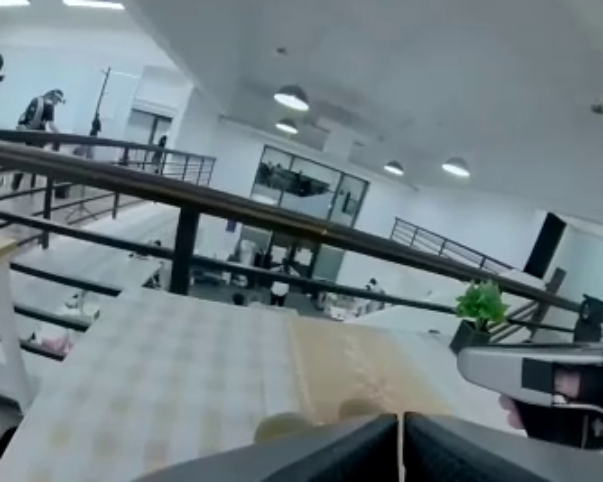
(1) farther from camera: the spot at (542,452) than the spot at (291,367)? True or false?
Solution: false
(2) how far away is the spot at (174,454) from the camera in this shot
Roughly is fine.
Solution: 31 centimetres
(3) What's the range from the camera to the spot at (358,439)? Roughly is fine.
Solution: 7 centimetres
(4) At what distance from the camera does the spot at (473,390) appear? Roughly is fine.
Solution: 55 centimetres
